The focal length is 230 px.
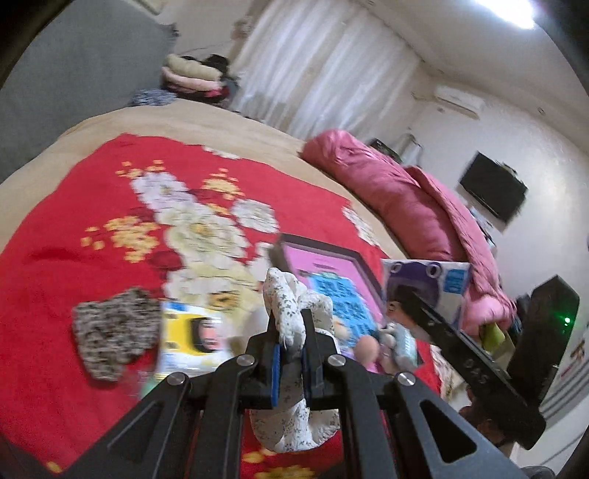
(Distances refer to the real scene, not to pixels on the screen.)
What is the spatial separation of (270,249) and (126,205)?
0.914ft

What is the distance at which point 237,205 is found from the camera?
476mm

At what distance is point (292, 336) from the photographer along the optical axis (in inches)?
3.44

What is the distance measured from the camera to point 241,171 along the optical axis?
60.2 centimetres

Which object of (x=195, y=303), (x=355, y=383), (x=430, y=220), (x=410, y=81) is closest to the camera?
(x=355, y=383)

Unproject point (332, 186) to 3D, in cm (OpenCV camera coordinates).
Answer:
(19.1, -33.4, 101.3)

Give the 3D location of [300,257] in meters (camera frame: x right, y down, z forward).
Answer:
(0.015, 0.000, 0.432)

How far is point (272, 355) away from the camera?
3.09 inches

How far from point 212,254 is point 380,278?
414mm

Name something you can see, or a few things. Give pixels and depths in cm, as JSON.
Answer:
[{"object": "floral cloth", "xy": [291, 313], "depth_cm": 9.4}]

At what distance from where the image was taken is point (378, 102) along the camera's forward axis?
2.485 m

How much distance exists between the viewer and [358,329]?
1.192 feet

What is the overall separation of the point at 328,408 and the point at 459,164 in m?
3.002

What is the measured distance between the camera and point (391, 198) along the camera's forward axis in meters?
0.929

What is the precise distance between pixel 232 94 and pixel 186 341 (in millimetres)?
2670

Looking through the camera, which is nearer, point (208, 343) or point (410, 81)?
point (208, 343)

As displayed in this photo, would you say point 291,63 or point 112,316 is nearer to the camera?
point 112,316

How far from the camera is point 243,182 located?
560 mm
